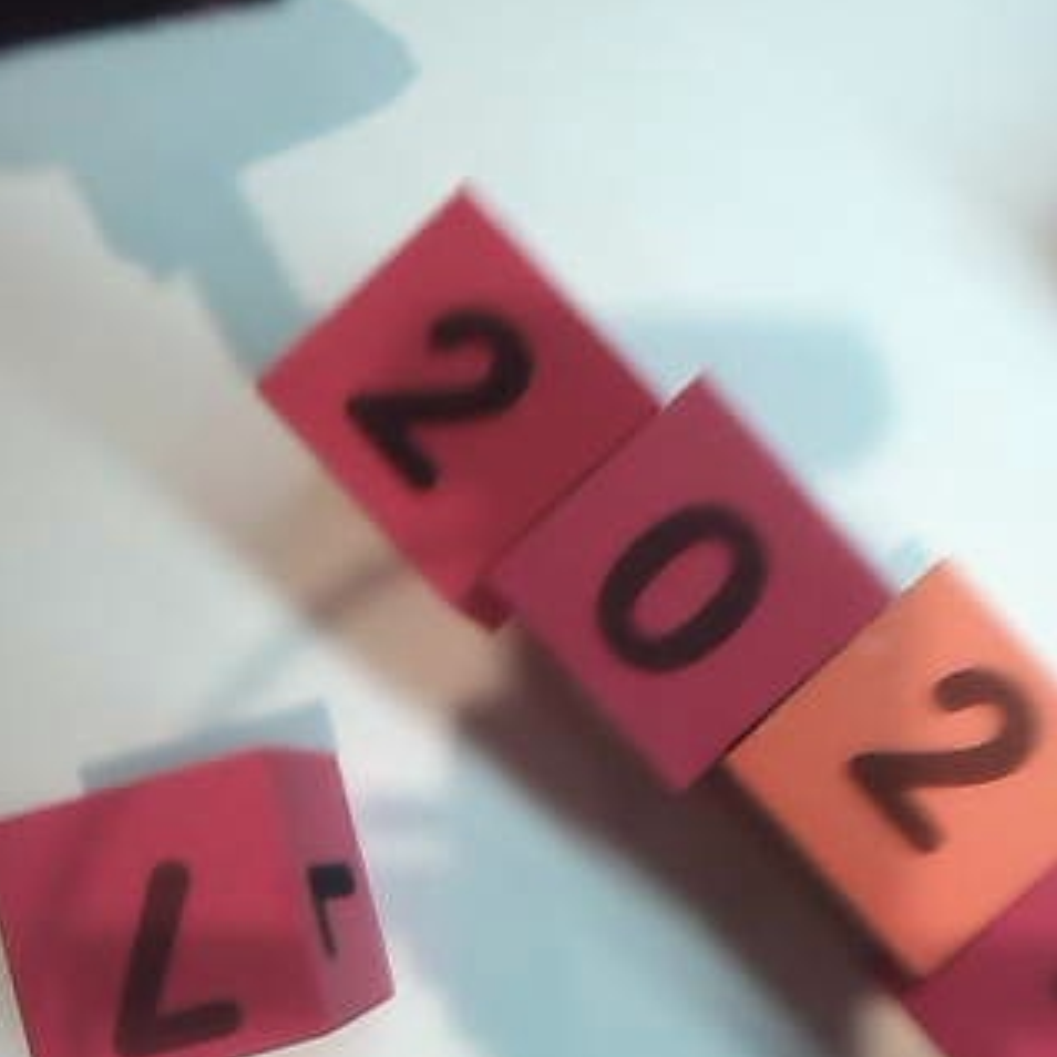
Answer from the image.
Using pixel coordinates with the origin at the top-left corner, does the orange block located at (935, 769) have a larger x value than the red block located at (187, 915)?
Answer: Yes
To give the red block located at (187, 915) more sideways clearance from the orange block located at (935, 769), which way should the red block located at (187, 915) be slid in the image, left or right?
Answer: Left
